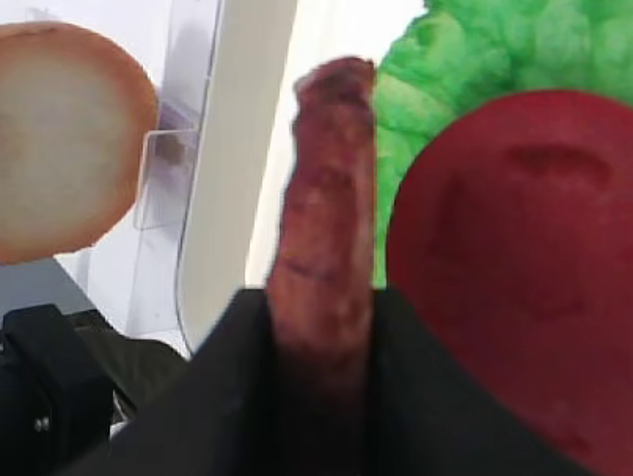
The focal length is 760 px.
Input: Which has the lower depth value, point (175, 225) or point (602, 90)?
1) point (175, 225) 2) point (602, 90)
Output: 2
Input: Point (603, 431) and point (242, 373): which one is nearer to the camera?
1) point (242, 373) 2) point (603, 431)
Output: 1
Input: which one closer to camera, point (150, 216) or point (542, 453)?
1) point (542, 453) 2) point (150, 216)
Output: 1
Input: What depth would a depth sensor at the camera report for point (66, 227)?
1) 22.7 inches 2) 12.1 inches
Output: 2
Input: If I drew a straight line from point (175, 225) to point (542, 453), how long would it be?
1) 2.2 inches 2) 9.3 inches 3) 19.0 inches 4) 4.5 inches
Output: 2
